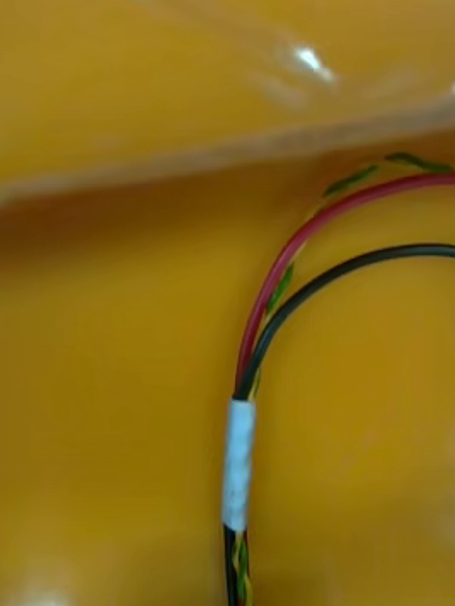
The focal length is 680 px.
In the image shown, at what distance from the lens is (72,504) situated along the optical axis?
11.8 cm

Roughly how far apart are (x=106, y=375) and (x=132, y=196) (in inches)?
1.18

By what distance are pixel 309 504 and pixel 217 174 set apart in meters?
0.060

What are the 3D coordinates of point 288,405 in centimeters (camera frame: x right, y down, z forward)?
(1.0, 1.7, 11.4)

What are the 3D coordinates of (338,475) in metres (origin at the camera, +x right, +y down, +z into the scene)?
(0.019, 0.030, 0.118)

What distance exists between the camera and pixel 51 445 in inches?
4.52

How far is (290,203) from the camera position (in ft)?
0.346

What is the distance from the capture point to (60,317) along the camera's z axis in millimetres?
109

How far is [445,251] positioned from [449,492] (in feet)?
0.143

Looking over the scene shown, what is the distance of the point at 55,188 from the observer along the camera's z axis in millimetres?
103

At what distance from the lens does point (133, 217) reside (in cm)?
10.5

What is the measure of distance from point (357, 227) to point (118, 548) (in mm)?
70

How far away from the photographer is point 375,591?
0.124 metres

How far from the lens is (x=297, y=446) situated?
116mm

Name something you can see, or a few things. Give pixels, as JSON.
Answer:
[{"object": "cable", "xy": [237, 450]}]
